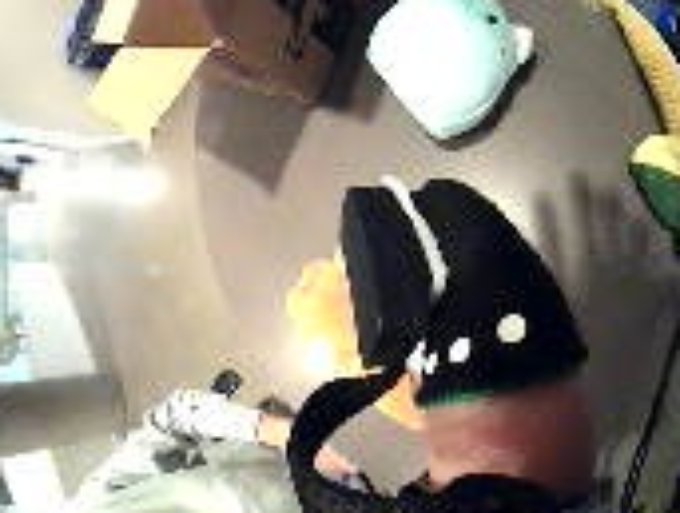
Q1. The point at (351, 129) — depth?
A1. The point at (351, 129) sits 320 millimeters from the camera.

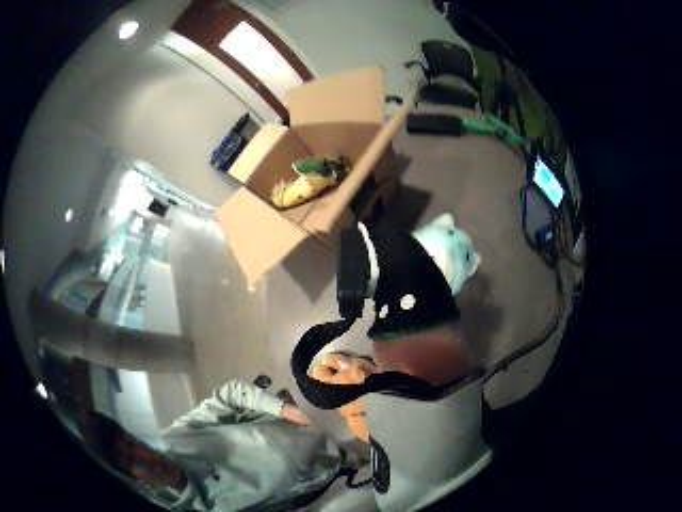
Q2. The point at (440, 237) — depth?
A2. The point at (440, 237) sits 193 millimeters from the camera.

